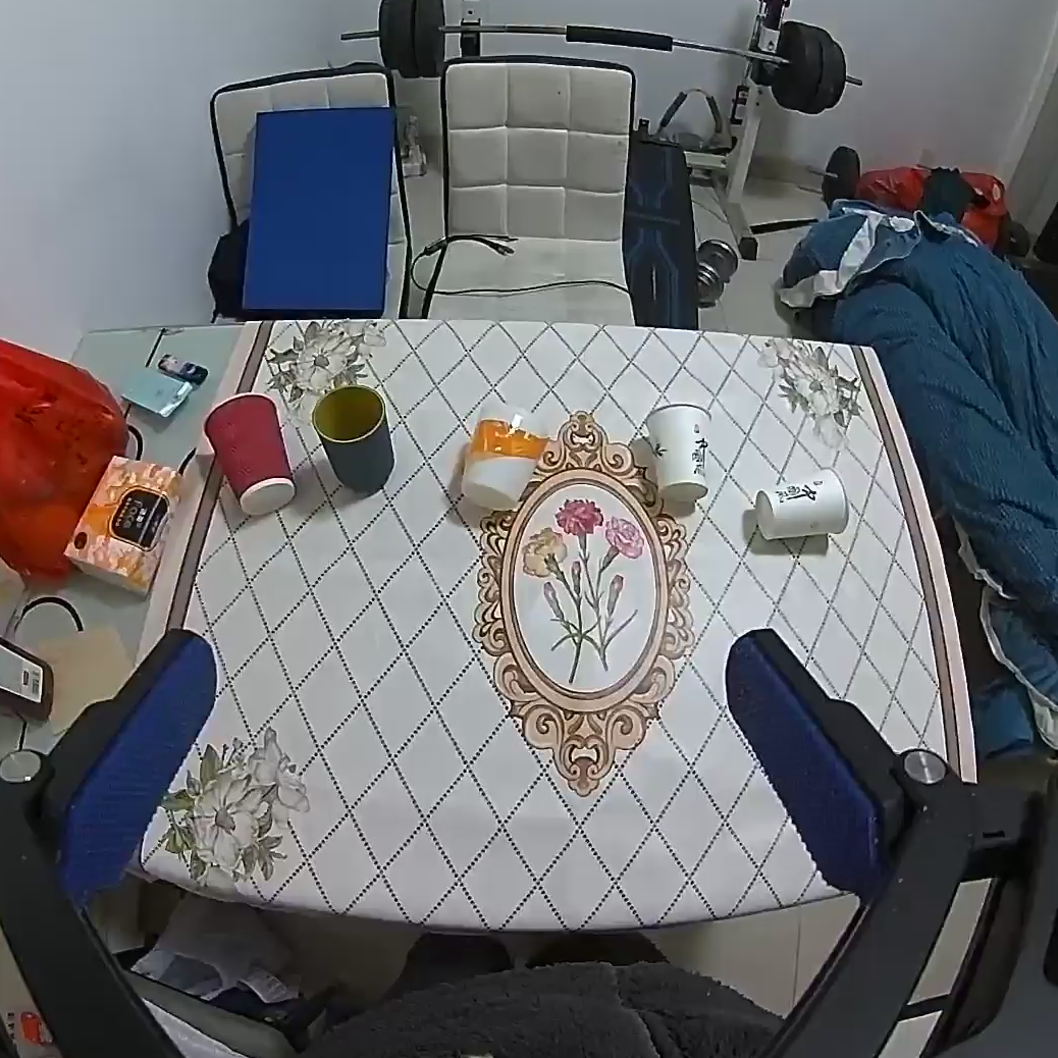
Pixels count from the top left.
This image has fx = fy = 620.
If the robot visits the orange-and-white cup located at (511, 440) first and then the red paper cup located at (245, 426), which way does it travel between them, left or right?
left

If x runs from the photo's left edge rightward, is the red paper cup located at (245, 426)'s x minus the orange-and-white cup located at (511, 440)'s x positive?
no

